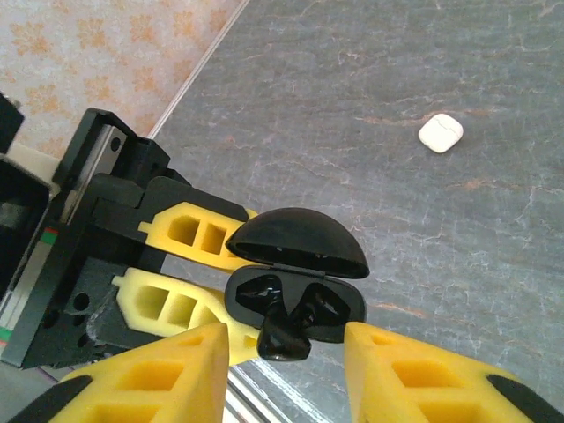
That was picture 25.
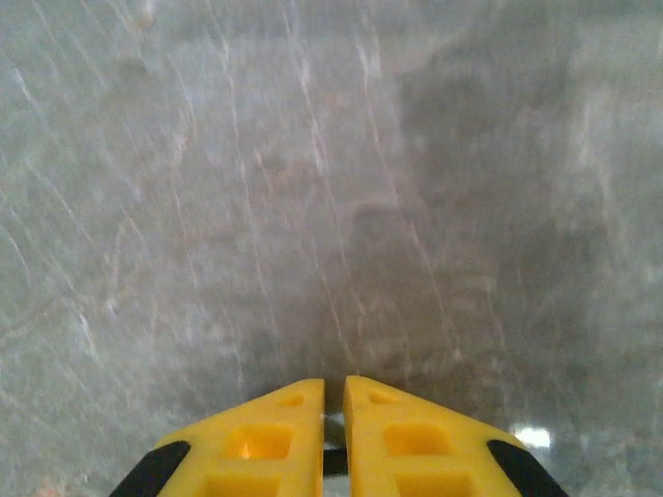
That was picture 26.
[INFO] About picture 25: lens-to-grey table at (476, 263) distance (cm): 38.5
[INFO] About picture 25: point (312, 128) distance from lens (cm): 53.5
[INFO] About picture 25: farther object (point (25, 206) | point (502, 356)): point (502, 356)
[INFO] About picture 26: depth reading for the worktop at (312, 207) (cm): 8.0
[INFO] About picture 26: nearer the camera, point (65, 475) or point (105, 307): point (105, 307)
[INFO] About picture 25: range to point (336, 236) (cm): 10.8
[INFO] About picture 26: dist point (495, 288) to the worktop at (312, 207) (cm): 3.8
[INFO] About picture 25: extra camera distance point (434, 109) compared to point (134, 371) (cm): 39.6
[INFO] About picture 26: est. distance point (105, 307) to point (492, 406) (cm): 9.8
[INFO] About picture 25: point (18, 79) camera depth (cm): 54.8
